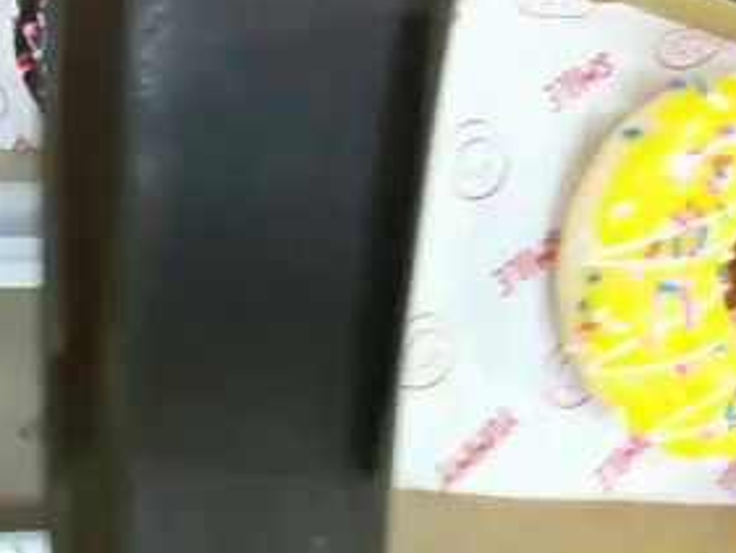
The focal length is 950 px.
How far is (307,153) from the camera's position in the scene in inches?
7.85

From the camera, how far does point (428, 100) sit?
207mm

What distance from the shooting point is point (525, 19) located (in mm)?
204

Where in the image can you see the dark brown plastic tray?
[218,166]

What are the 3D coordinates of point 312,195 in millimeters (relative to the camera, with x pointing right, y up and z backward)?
(-12, 17, -201)

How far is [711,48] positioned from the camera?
0.22m

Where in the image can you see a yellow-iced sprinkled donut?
(718, 268)

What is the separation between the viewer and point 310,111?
0.652ft

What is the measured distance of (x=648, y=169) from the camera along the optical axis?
203 millimetres

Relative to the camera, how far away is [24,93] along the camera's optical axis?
34.5cm

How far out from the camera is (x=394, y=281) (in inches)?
8.28
